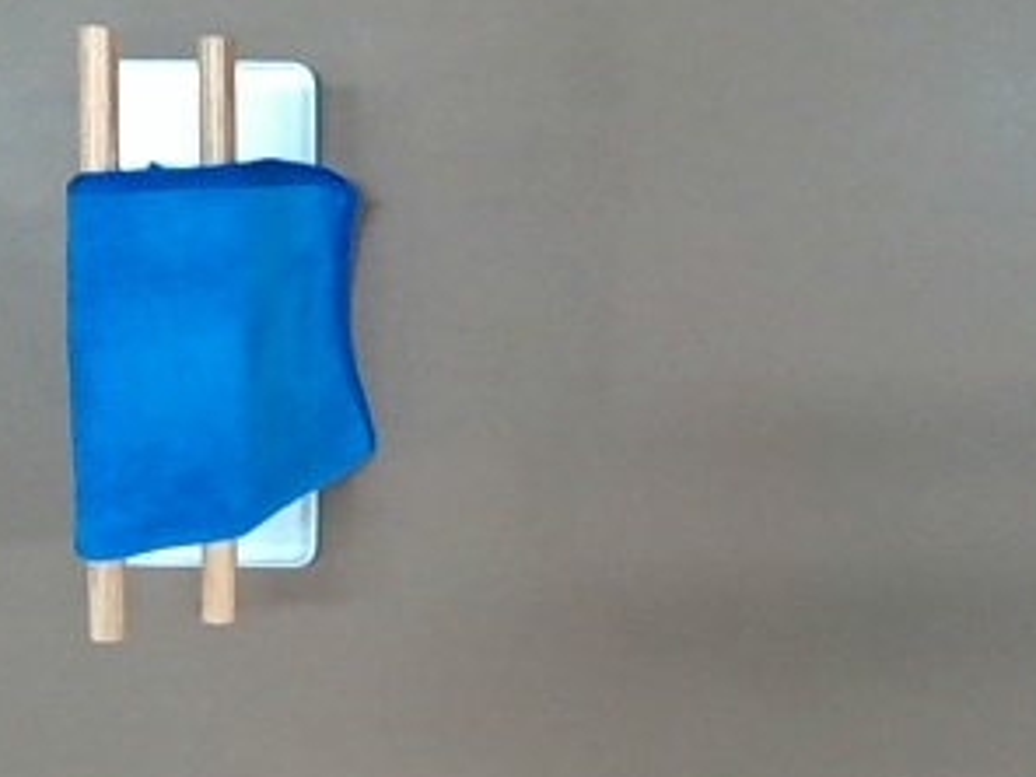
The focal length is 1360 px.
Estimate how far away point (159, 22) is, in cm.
63.2
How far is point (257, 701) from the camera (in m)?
0.682
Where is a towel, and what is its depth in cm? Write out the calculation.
Location: (215, 365)
Endpoints: (202, 169), (227, 535)
Span in the image = √((227 − 202)² + (535 − 169)²) = 367 px
Real span ≈ 14.9 cm
Depth = focal length × real span / span in the image = 1360 × 14.9 / 367 = 55.2 cm
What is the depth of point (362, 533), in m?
0.669
